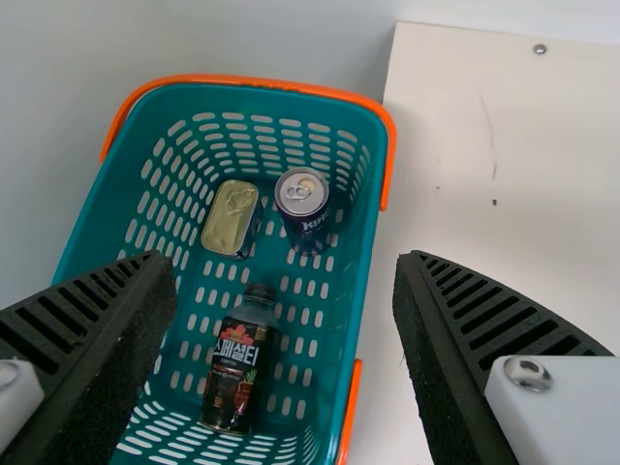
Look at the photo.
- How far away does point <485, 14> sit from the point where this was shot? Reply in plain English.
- In camera coordinates, point <485, 14> has a depth of 43.1 cm.
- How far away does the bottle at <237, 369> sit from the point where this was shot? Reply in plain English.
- In camera coordinates, the bottle at <237, 369> has a depth of 41.1 cm.
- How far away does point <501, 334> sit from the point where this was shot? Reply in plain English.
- In camera coordinates, point <501, 334> has a depth of 8.1 cm.
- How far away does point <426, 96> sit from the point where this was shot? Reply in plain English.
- In camera coordinates, point <426, 96> has a depth of 42.7 cm.
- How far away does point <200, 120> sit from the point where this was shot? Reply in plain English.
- In camera coordinates, point <200, 120> has a depth of 44.7 cm.
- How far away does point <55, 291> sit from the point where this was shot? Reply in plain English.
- In camera coordinates, point <55, 291> has a depth of 9.1 cm.
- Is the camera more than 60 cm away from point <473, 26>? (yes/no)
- No
